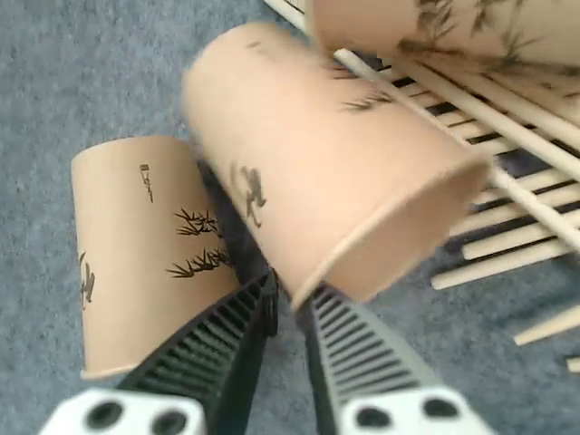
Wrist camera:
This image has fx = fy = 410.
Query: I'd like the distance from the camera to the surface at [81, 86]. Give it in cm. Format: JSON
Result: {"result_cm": 23.1}
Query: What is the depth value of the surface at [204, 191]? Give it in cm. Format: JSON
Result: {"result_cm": 18.6}
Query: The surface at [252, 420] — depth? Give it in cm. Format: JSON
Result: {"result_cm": 20.6}
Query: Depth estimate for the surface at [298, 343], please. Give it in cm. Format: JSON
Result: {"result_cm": 18.9}
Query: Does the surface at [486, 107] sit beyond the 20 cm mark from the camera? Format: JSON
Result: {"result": false}
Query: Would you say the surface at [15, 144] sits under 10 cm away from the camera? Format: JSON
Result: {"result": false}
